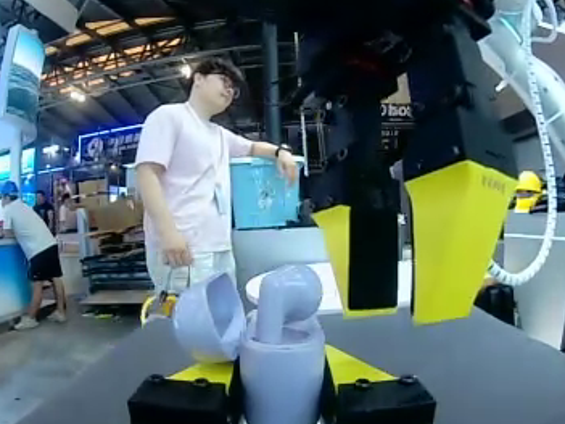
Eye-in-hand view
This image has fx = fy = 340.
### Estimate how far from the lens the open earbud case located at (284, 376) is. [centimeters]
8.6 cm.

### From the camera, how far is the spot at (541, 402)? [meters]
0.233 m.

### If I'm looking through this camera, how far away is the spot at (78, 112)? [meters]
5.723 m.

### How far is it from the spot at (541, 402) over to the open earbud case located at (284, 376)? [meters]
0.343 m.

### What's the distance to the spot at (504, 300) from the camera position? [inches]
69.7 in.

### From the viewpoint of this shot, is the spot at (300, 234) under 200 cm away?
Yes.

